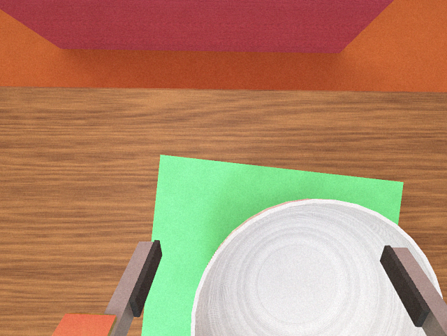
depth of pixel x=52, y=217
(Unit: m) ~0.293 metres
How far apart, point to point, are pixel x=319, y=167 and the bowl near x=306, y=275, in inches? ~4.5 inches
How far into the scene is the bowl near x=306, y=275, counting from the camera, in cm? ~28.2 centimetres
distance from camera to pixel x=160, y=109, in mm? ~287 millimetres
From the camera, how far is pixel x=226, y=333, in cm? ~25.9 centimetres
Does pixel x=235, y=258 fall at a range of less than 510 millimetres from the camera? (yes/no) yes
